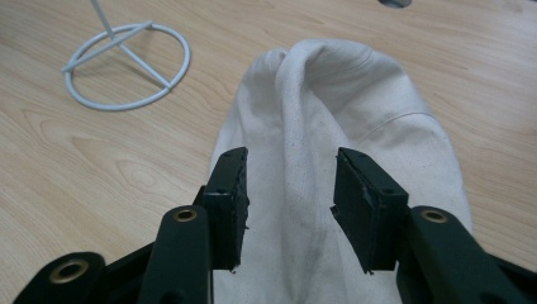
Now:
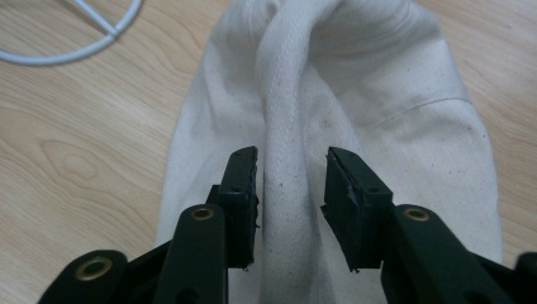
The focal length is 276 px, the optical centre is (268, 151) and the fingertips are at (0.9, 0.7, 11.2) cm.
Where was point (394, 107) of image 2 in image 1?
[375, 121]
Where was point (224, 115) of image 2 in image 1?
[252, 132]
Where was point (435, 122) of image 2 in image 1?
[406, 130]
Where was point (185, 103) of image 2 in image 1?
[221, 129]
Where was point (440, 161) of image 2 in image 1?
[415, 159]
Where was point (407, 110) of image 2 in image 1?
[385, 124]
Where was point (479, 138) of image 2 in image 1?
[441, 140]
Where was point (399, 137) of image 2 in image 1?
[383, 145]
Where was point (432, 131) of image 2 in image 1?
[406, 138]
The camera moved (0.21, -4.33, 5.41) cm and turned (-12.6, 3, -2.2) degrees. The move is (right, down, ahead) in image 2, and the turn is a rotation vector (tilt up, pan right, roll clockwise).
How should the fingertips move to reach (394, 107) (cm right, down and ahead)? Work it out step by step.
In image 1: (375, 121)
Lens distortion: small
Corrected for the turn = (375, 121) rotated by (12.6, -3, 2.2) degrees = (366, 62)
Parallax in y = 62 - 107 = -45 px
Pixels from centre = 62 - 151 = -89 px
Depth = (focal length × move down - pixels from centre × move ahead) / parallax = (276 × (-4.33) - (-89) × 5.41) / (-45) = (-1195.08 - (-481.49)) / (-45) = -713.59 / (-45) = 15.9 cm
Right of the camera = (x - centre x) × depth / focal length = (394 - 268) × 15.9 / 276 = 7.3 cm
Down from the camera = (y - centre y) × depth / focal length = (107 - 151) × 15.9 / 276 = -2.5 cm
Offset = (right, down, depth) - fingertips = (7.3, -2.5, 15.9) - (0.9, 0.7, 11.2) = (6.4, -3.2, 4.7) cm
Is that point where the fingertips would close? no
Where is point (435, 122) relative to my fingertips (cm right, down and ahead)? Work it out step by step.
In image 1: (406, 130)
Lens distortion: small
Corrected for the turn = (406, 130) rotated by (12.6, -3, 2.2) degrees = (395, 73)
Parallax in y = 73 - 122 = -49 px
Pixels from centre = 73 - 151 = -78 px
Depth = (focal length × move down - pixels from centre × move ahead) / parallax = (276 × (-4.33) - (-78) × 5.41) / (-49) = (-1195.08 - (-421.98)) / (-49) = -773.1 / (-49) = 15.8 cm
Right of the camera = (x - centre x) × depth / focal length = (435 - 268) × 15.8 / 276 = 9.6 cm
Down from the camera = (y - centre y) × depth / focal length = (122 - 151) × 15.8 / 276 = -1.7 cm
Offset = (right, down, depth) - fingertips = (9.6, -1.7, 15.8) - (0.9, 0.7, 11.2) = (8.7, -2.4, 4.6) cm
Is that point where the fingertips would close? no
